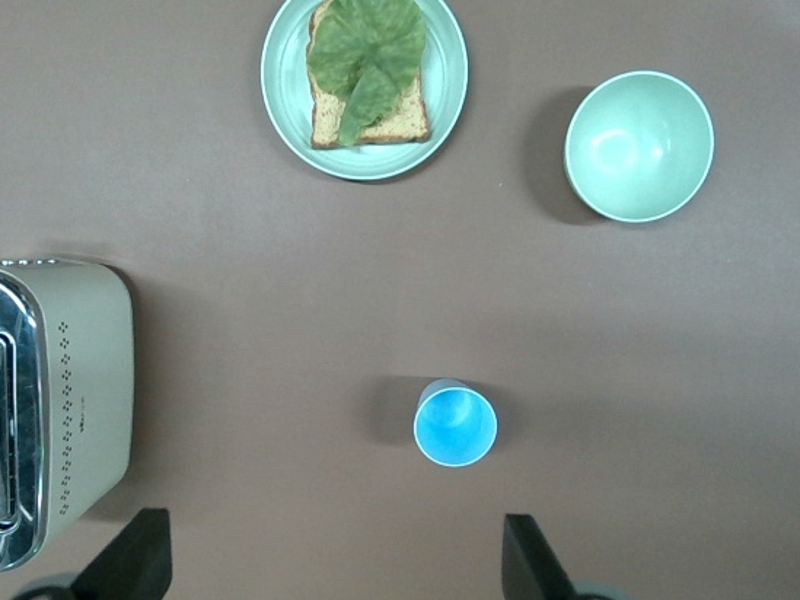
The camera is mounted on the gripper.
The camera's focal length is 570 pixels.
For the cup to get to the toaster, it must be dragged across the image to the left.
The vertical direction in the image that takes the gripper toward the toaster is up.
